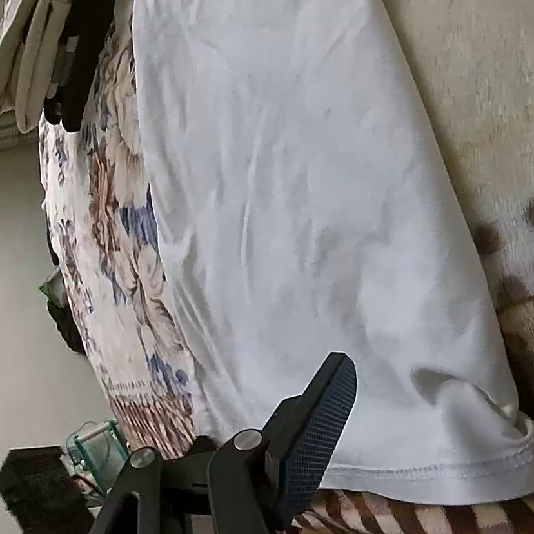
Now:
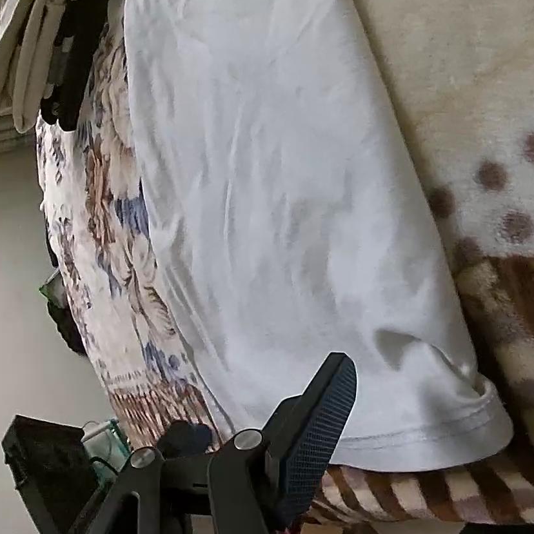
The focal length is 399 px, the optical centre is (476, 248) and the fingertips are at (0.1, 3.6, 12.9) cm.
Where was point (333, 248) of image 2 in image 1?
[366, 280]
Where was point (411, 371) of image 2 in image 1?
[450, 410]
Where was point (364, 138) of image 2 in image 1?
[404, 168]
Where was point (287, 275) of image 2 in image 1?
[314, 304]
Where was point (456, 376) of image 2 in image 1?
[498, 416]
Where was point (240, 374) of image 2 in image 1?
[254, 398]
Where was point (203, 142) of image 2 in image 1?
[219, 157]
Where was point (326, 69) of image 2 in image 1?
[360, 90]
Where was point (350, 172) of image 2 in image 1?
[388, 203]
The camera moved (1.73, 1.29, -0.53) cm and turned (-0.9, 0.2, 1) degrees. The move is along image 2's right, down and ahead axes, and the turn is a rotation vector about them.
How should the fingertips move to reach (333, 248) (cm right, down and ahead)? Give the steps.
In image 1: (366, 280)
Lens distortion: too large to triangulate
Estimated depth ≈ 17.7 cm
Right of the camera ≈ -6.7 cm
Down from the camera ≈ 0.0 cm
From the fingertips = (right, down, depth) - fingertips = (-6.7, 0.0, 17.7) - (0.1, 3.6, 12.9) = (-6.8, -3.6, 4.8) cm
Between the fingers? no
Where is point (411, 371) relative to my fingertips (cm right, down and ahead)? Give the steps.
In image 1: (450, 410)
Lens distortion: small
Corrected for the turn = (450, 410) rotated by (0.9, -0.2, -1) degrees = (452, 403)
Shift in x = 452 - 411 = 41 px
Pixels from centre = 452 - 476 = -24 px
Depth = (focal length × move right - pixels from centre × move ahead) / shift = (399 × 1.73 - (-24) × (-0.53)) / 41 = (690.27 - 12.72) / 41 = 677.55 / 41 = 16.5 cm
Right of the camera ≈ -2.8 cm
Down from the camera ≈ 5.3 cm
From the fingertips = (right, down, depth) - fingertips = (-2.8, 5.3, 16.5) - (0.1, 3.6, 12.9) = (-2.9, 1.7, 3.6) cm
Between the fingers? no
